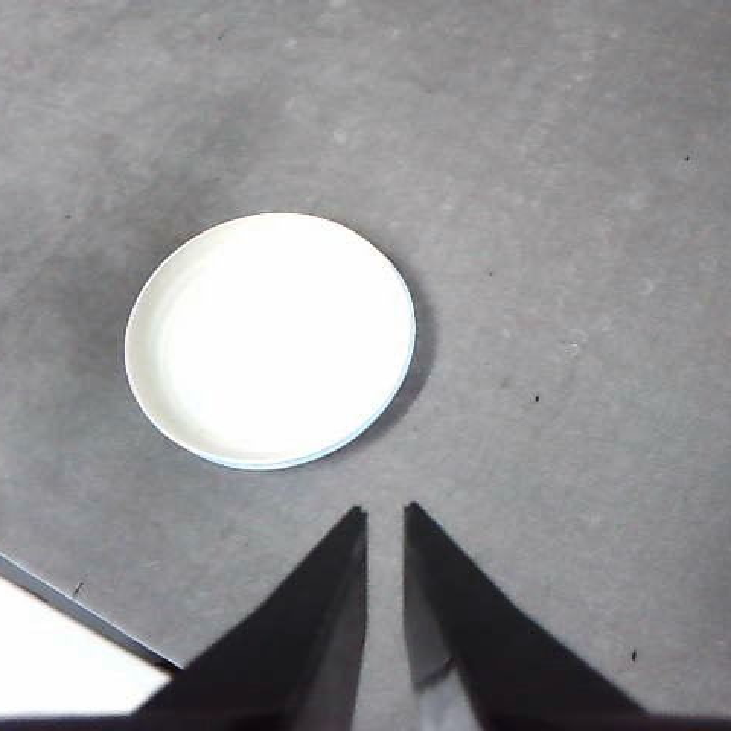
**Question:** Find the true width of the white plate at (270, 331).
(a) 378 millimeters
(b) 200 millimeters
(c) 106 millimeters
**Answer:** b

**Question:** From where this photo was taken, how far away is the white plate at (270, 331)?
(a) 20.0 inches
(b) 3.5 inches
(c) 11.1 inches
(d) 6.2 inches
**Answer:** a

